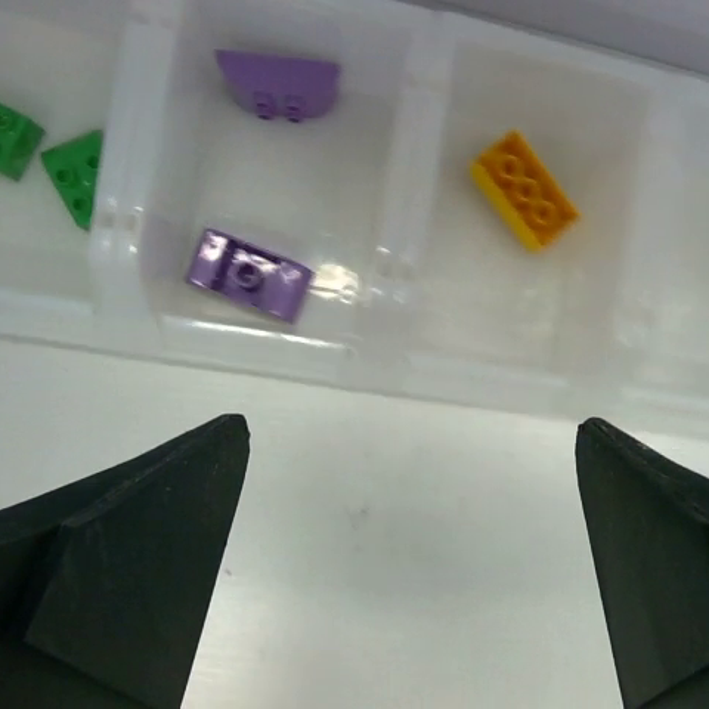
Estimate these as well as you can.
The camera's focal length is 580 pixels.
1. Which side of the corner green brick at x=71, y=163, right or left as the camera sees it, would you poke so that it slides closer to the purple lego at x=272, y=84?
left
2. To slide the corner green brick at x=71, y=163 to the horizontal centre of the photo, which way should it move, left or right?
right
